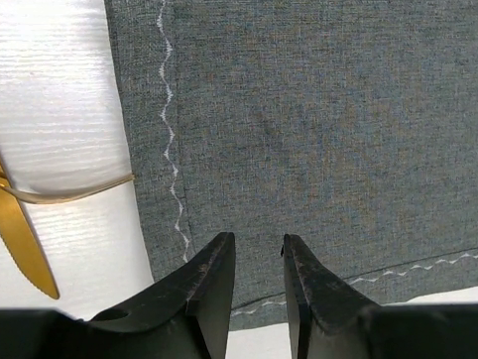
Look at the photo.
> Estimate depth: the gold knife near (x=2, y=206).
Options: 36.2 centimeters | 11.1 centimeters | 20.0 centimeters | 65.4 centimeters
20.0 centimeters
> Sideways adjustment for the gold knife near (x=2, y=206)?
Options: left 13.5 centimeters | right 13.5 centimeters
left 13.5 centimeters
